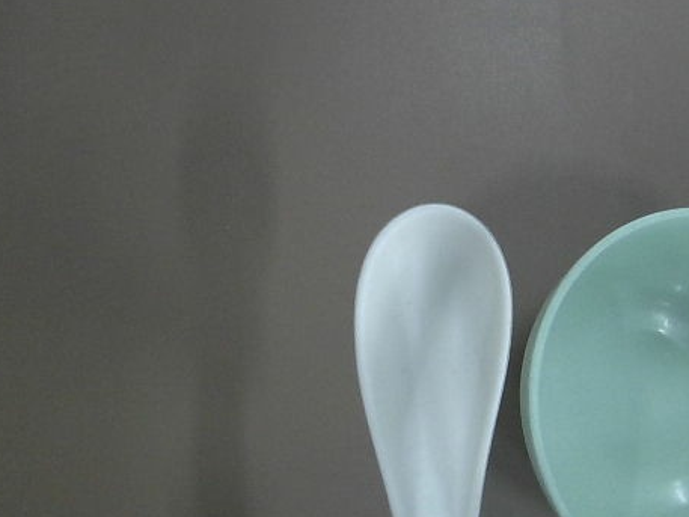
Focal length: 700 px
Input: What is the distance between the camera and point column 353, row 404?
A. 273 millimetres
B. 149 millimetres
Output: A
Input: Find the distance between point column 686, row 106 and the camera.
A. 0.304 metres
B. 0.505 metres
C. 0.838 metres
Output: A
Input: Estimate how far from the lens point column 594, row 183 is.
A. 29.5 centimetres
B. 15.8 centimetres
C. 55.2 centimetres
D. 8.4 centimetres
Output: A
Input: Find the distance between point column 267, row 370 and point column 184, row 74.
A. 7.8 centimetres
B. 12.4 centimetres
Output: B
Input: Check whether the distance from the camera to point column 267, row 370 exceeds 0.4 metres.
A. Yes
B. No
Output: B
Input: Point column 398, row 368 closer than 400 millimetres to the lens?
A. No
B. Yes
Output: B
